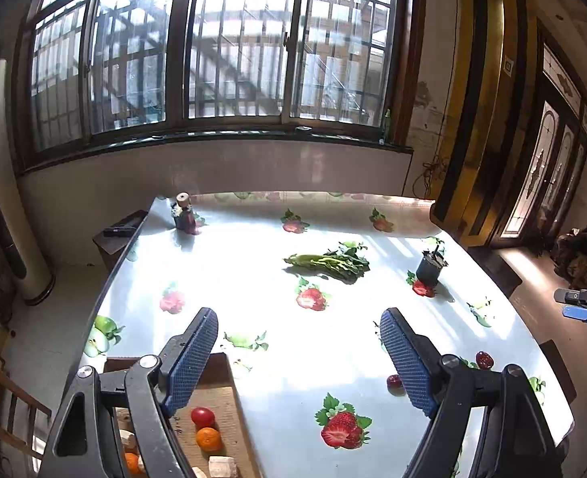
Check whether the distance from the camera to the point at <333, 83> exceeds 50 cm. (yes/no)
yes
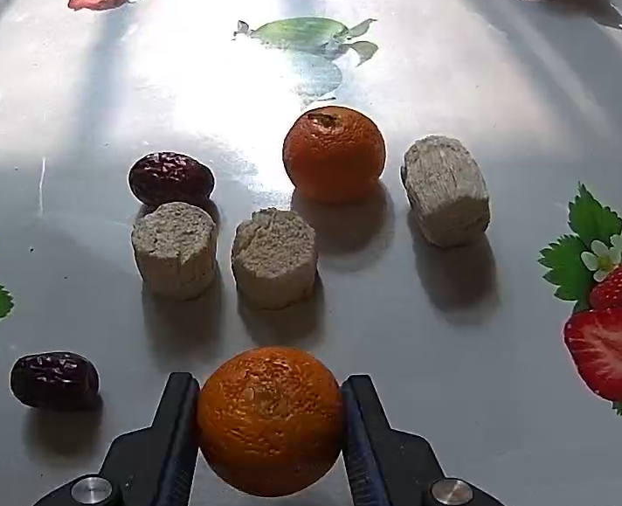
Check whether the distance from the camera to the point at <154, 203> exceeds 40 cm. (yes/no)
no
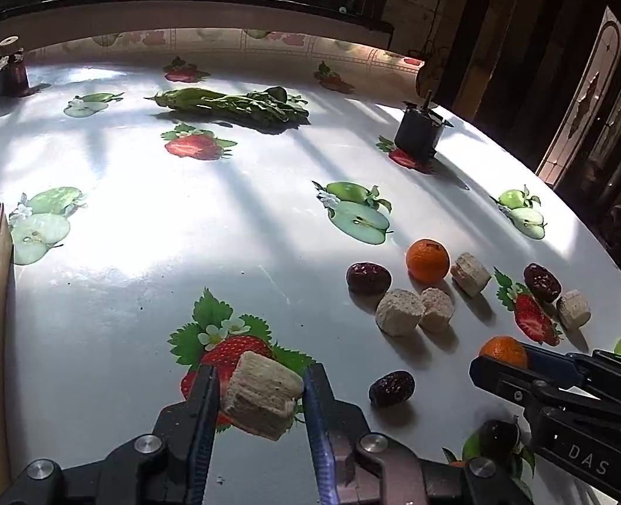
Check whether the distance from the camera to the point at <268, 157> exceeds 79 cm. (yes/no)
no
